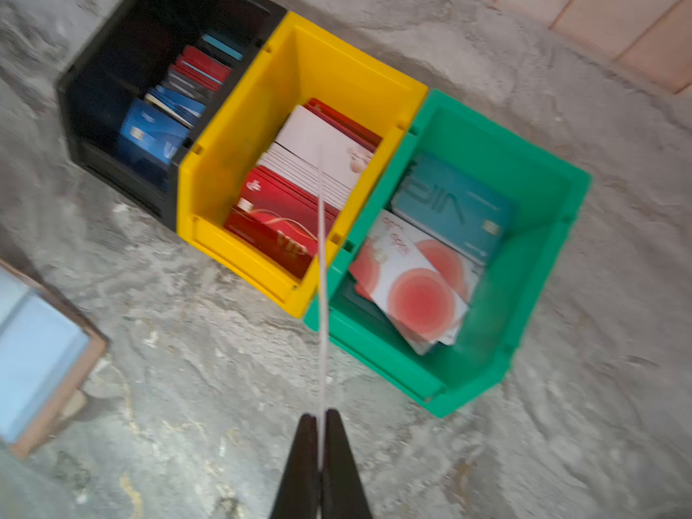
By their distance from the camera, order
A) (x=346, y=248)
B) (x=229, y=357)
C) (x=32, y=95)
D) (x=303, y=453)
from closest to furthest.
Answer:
(x=303, y=453), (x=346, y=248), (x=229, y=357), (x=32, y=95)

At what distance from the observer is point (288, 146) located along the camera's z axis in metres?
0.280

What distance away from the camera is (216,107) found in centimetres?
21.9

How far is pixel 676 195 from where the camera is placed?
31.6 centimetres

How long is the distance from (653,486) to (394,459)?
19.6 centimetres

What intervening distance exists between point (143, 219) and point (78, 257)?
2.58 inches

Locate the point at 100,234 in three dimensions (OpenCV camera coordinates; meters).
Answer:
(-0.227, -0.021, 0.281)

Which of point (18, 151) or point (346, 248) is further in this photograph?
point (18, 151)

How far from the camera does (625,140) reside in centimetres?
32.2

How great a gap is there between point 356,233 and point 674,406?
290 mm

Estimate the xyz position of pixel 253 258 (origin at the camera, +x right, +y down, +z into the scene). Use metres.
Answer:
(-0.070, -0.001, 0.240)

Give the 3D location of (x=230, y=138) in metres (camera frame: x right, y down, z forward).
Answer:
(-0.086, -0.084, 0.230)

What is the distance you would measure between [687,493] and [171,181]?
1.449ft

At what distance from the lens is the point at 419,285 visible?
0.270 metres

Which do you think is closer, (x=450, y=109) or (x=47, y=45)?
(x=450, y=109)

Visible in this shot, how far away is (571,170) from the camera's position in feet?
0.742

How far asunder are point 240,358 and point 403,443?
0.482ft

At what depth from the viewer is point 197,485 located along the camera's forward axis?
0.844 ft

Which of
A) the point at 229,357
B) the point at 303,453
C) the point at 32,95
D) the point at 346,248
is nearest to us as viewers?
the point at 303,453

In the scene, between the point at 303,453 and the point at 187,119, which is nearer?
the point at 303,453

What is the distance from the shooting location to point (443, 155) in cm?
27.5

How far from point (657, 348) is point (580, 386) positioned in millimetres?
71

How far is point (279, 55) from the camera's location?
233mm
